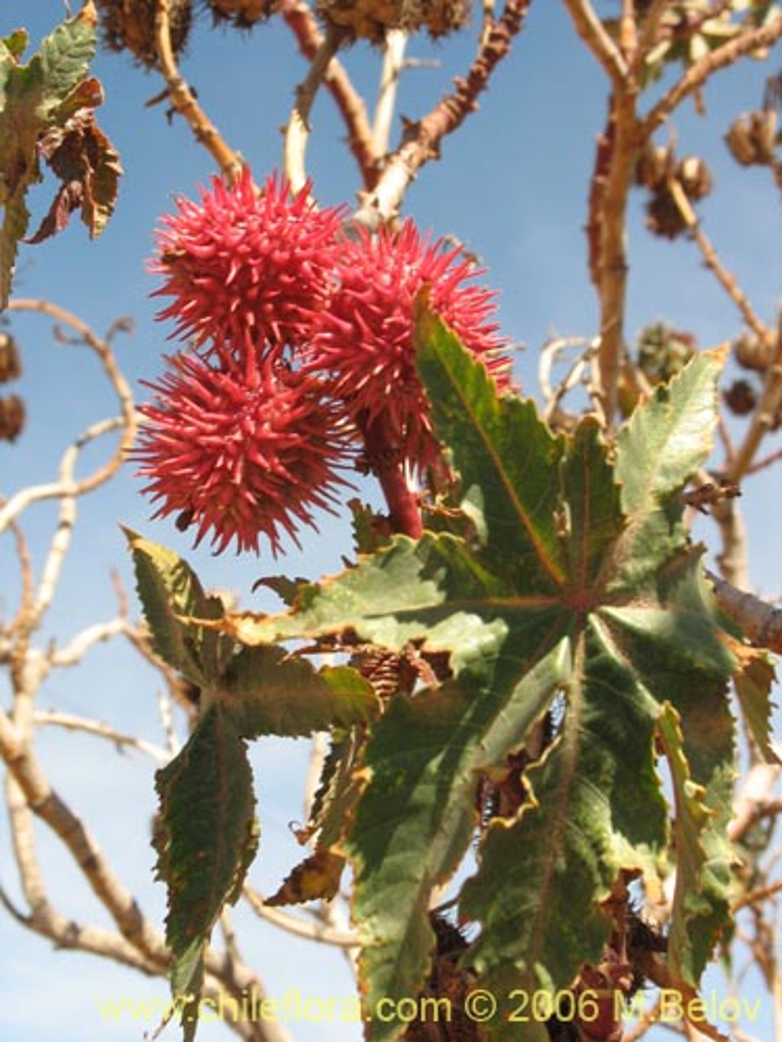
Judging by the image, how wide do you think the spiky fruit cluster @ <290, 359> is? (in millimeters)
About 45 mm.
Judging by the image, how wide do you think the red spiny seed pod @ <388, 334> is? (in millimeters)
About 30 mm.
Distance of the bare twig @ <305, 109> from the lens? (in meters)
About 0.361 m.
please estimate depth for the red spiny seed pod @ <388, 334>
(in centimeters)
About 24.3 cm.
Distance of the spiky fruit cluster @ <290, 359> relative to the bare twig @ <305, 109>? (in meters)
About 0.117 m.
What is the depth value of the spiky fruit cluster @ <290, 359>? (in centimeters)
About 25.8 cm.
